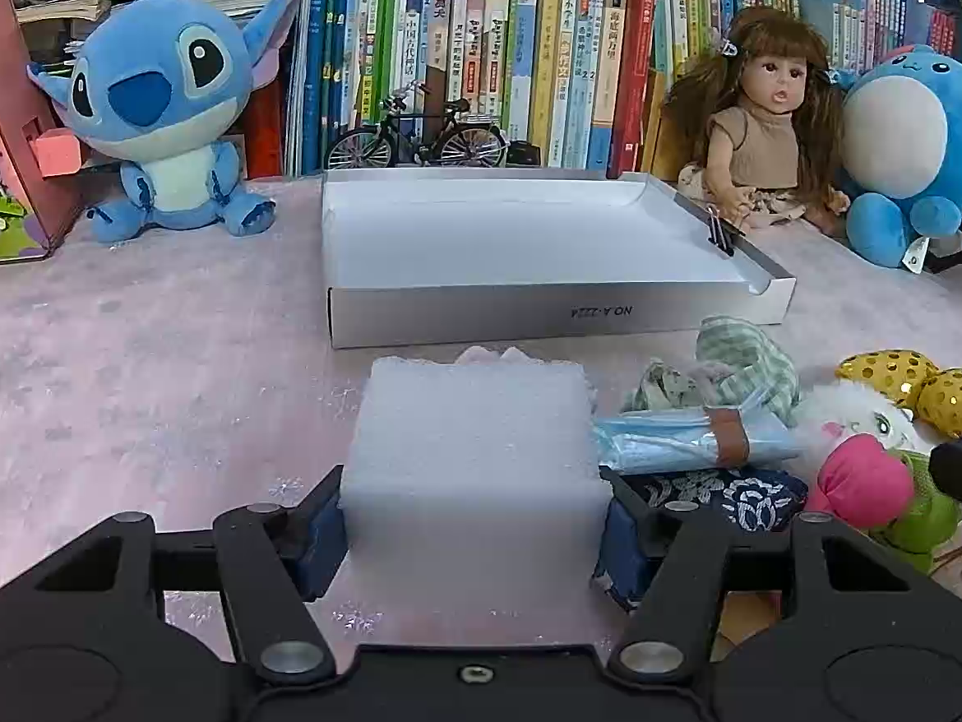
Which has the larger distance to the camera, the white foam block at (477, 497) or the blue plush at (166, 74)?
The blue plush.
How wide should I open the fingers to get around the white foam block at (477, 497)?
5.3 centimetres.
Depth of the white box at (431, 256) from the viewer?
42.7 centimetres.
